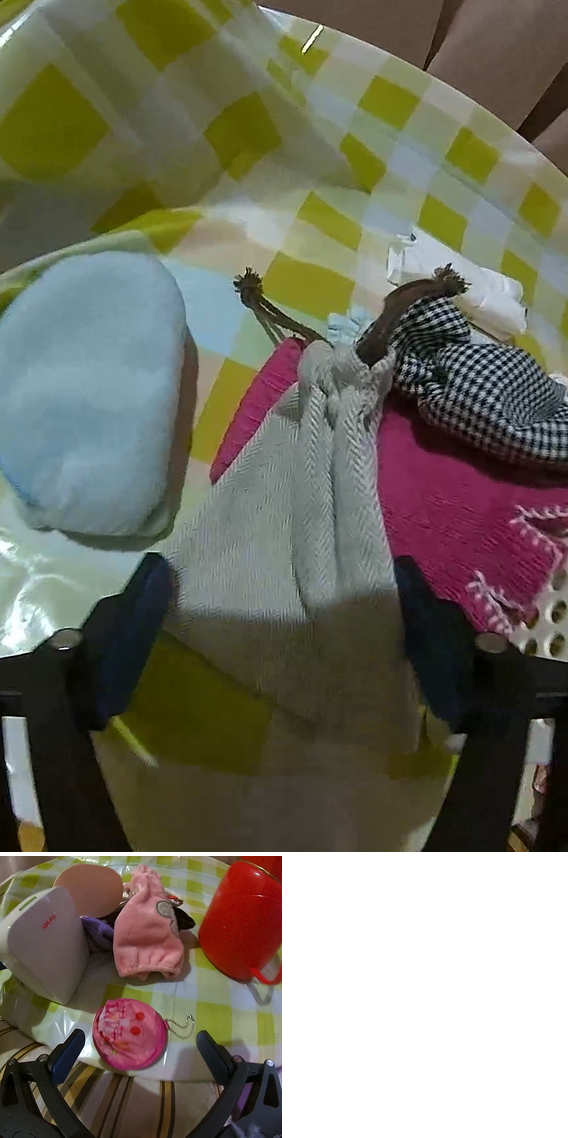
Operator: What distance separates the round pink coin purse at pixel (129, 1033) from the camera?
Robot: About 11.5 centimetres from the camera.
Operator: In this picture, how far from the camera is the white plastic appliance at pixel (43, 942)?
Robot: I'd estimate 8.3 centimetres.
Operator: In this picture, how far from the camera is the spot at (168, 881)?
Robot: Roughly 30.9 centimetres.
Operator: Estimate the true distance between the round pink coin purse at pixel (129, 1033) and the white plastic appliance at pixel (43, 942).
Robot: Roughly 11.0 centimetres in a straight line.
Operator: What depth does the camera see the spot at (122, 1089) at?
Robot: I'd say 11.0 centimetres.
